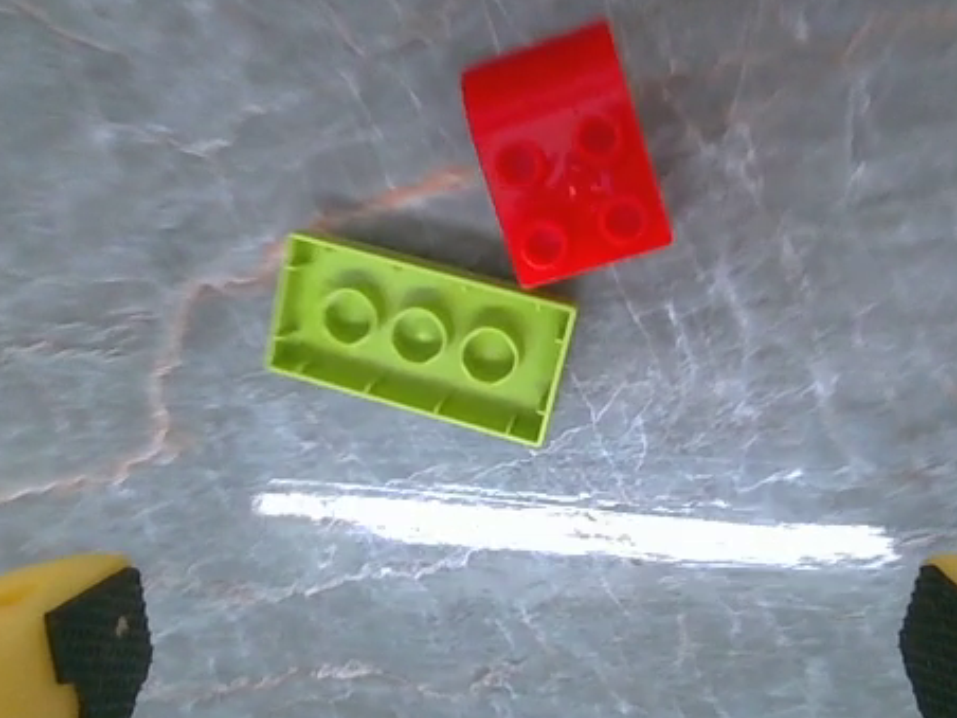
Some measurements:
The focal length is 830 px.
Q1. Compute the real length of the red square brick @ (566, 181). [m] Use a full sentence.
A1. Taking its longest dimension, the red square brick @ (566, 181) measures about 0.047 m.

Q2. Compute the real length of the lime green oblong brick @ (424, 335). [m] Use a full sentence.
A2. Taking its longest dimension, the lime green oblong brick @ (424, 335) measures about 0.064 m.

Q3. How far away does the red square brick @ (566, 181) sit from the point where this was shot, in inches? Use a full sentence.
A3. The red square brick @ (566, 181) has a depth from the camera of 6.3 in.

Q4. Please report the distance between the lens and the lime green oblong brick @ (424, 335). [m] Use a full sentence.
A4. The depth of the lime green oblong brick @ (424, 335) is 0.180 m.

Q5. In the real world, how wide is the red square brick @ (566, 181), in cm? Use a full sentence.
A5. A gripper closing on the red square brick @ (566, 181) needs an opening of about 3.1 cm.

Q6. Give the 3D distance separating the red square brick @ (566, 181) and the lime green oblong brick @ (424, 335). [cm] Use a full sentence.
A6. The estimated distance from the lime green oblong brick @ (424, 335) to the red square brick @ (566, 181) is 4.7 cm.

